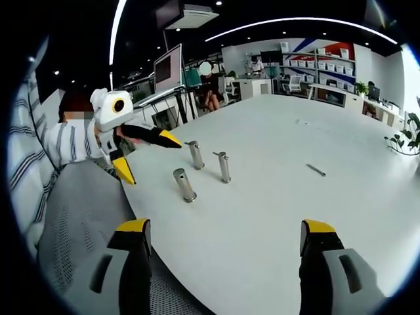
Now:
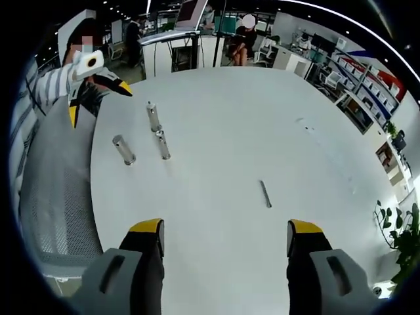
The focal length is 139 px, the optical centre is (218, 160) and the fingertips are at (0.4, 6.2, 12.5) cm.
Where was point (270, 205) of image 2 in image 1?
[324, 174]
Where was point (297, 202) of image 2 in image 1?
[337, 165]
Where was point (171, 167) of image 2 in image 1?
[236, 185]
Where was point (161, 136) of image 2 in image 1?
[223, 156]
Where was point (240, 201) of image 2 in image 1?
[304, 181]
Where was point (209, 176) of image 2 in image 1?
[271, 177]
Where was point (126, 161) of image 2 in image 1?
[188, 199]
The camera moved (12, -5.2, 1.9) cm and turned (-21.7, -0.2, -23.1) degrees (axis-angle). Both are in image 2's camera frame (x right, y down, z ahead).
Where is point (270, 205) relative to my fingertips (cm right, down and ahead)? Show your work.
Match in image 1: (324, 174)
Lens distortion: too large to triangulate
Depth by eye ≈ 21.9 cm
Right of the camera ≈ 8.9 cm
Down from the camera ≈ 7.7 cm
Offset = (right, down, depth) - fingertips = (8.9, 7.7, 21.9) - (0.4, 6.2, 12.5) = (8.5, 1.5, 9.4) cm
Is that point where the fingertips would close? no
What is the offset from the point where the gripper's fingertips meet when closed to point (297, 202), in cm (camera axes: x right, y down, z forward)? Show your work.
Match in image 1: (337, 165)
Lens distortion: too large to triangulate
Depth by eye ≈ 23.0 cm
Right of the camera ≈ 15.2 cm
Down from the camera ≈ 8.1 cm
Offset = (right, down, depth) - fingertips = (15.2, 8.1, 23.0) - (0.4, 6.2, 12.5) = (14.8, 1.9, 10.5) cm
Is that point where the fingertips would close? no
